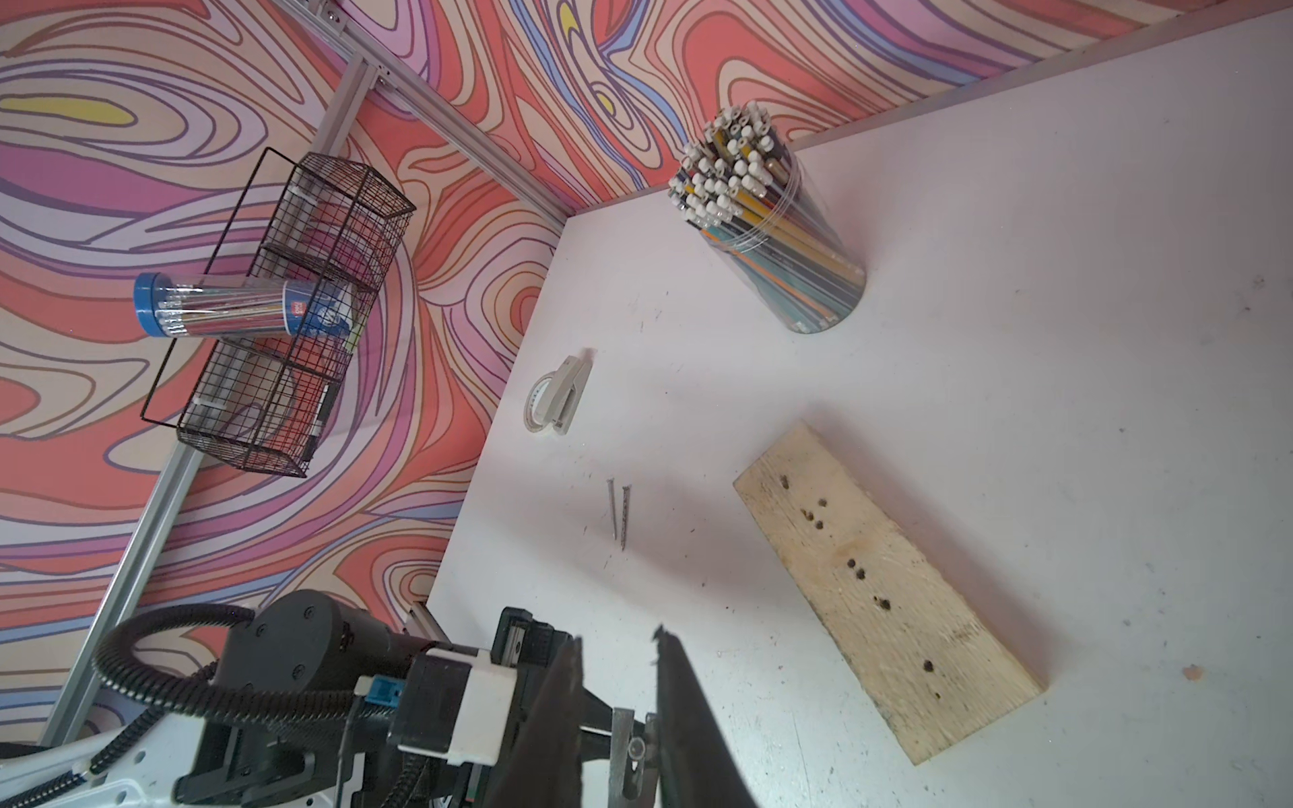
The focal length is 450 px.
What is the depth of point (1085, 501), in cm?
27.2
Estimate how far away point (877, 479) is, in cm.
35.4
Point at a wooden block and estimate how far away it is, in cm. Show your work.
Location: (940, 677)
Edge pixels: (831, 636), (923, 554)
Size in pixels = √((923 - 831)² + (636 - 554)²) = 123 px
Real size ≈ 7.8 cm
Distance from the camera = focal length × real size / size in pixels = 450 × 7.8 / 123 = 28.5 cm
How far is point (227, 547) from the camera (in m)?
0.61
